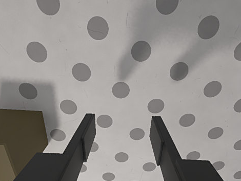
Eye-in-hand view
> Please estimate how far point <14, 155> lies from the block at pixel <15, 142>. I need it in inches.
0.5 in
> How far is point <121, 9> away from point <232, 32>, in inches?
4.6 in
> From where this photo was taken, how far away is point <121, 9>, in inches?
4.6 in
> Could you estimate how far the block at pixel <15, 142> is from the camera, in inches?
4.7 in
